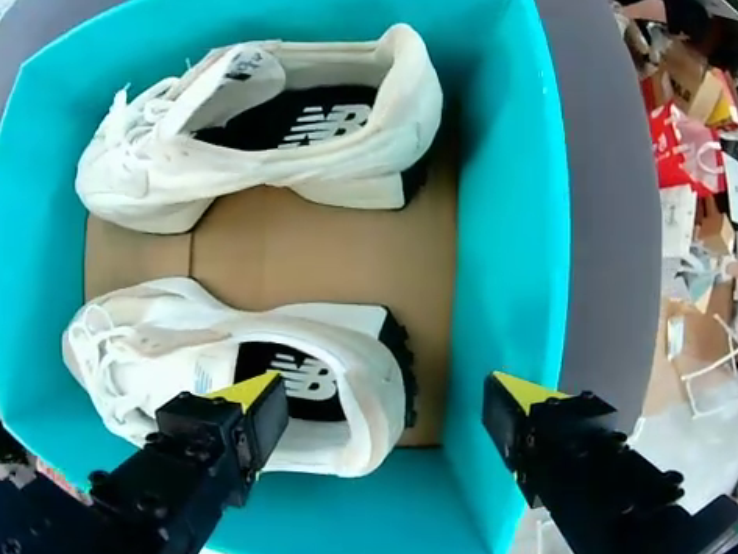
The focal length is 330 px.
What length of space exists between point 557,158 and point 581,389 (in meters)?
0.246

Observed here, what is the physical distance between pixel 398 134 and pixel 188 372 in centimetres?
15.5

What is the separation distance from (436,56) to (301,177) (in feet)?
0.389

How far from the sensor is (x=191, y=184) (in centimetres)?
15.8

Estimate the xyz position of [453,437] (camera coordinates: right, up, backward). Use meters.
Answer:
(0.059, -0.118, -0.215)

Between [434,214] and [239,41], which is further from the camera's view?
[434,214]

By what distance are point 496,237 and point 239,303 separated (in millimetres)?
189

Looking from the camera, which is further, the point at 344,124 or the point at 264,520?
the point at 344,124

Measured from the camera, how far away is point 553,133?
0.104 m

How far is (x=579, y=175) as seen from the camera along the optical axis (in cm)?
24.2

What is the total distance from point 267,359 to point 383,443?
10.1 centimetres

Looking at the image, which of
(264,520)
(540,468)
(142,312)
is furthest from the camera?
(142,312)

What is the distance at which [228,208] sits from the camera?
0.784 feet

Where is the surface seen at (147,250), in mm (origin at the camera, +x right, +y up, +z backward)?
(-194, 19, -241)

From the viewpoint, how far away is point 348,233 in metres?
0.239

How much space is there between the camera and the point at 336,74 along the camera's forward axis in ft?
0.572

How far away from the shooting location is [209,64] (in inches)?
4.72

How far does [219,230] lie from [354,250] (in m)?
0.109

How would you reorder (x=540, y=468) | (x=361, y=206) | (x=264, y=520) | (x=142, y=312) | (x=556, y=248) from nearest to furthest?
(x=540, y=468) → (x=556, y=248) → (x=264, y=520) → (x=142, y=312) → (x=361, y=206)

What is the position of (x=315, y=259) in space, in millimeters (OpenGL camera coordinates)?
(-39, 12, -240)

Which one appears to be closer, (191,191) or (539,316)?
(539,316)

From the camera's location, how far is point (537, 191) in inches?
4.59

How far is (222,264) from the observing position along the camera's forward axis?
241 millimetres
